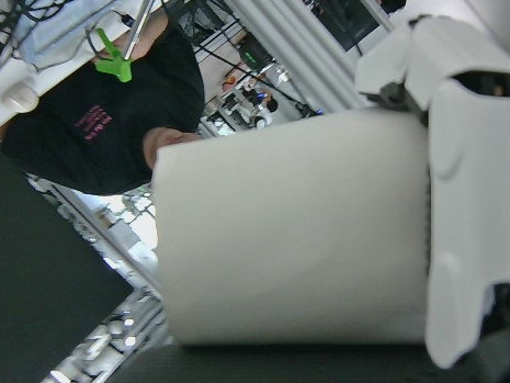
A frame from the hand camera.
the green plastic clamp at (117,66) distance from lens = 1.037 meters
